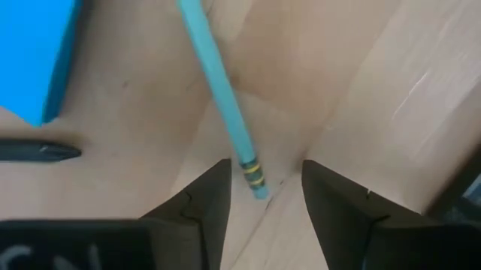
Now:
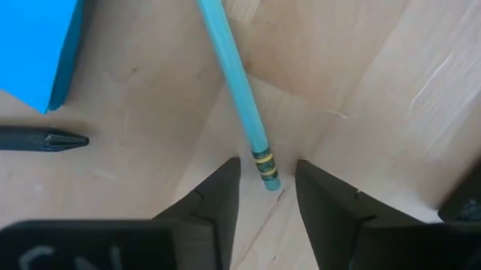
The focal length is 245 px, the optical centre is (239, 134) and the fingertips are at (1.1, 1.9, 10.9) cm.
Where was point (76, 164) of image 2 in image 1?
[71, 173]
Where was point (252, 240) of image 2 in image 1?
[243, 247]
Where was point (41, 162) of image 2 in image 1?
[38, 171]
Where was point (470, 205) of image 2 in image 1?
[451, 212]
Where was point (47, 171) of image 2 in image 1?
[44, 179]
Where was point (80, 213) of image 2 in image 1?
[74, 217]
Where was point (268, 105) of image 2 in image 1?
[255, 117]
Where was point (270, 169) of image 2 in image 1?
[258, 178]
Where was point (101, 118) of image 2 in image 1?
[94, 129]
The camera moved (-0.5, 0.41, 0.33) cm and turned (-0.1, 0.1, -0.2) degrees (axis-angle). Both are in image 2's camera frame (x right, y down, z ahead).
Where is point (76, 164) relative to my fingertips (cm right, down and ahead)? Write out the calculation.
Match in image 1: (71, 173)
Lens distortion: small
Without the rotation = (71, 173) rotated by (0.1, -0.1, 0.2) degrees = (70, 172)
Shift in y = 172 - 164 = 8 px, too small to triangulate
Depth ≈ 10.4 cm
Right of the camera = (x - centre x) * depth / focal length = (76 - 239) * 10.4 / 245 = -6.9 cm
Down from the camera = (y - centre y) * depth / focal length = (164 - 134) * 10.4 / 245 = 1.3 cm
Offset = (right, down, depth) - fingertips = (-6.9, 1.3, 10.4) - (1.1, 1.9, 10.9) = (-8.0, -0.6, -0.5) cm
If I closed now, would that point be between the fingertips? no
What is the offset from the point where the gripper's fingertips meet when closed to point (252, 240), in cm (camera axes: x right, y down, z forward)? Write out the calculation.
Match in image 1: (243, 247)
Lens distortion: small
Without the rotation = (243, 247) rotated by (0.1, -0.1, 0.2) degrees = (242, 246)
Shift in x = 242 - 252 = -10 px
Pixels from centre = 242 - 239 = 3 px
Depth = (focal length * move right - pixels from centre * move ahead) / shift = (245 * (-0.5) - 3 * 0.33) / (-10) = (-122.5 - 0.99) / (-10) = -123.49 / (-10) = 12.3 cm
Right of the camera = (x - centre x) * depth / focal length = (252 - 239) * 12.3 / 245 = 0.7 cm
Down from the camera = (y - centre y) * depth / focal length = (240 - 134) * 12.3 / 245 = 5.3 cm
Offset = (right, down, depth) - fingertips = (0.7, 5.3, 12.3) - (1.1, 1.9, 10.9) = (-0.4, 3.4, 1.4) cm
If I closed now, would that point be between the fingertips? no
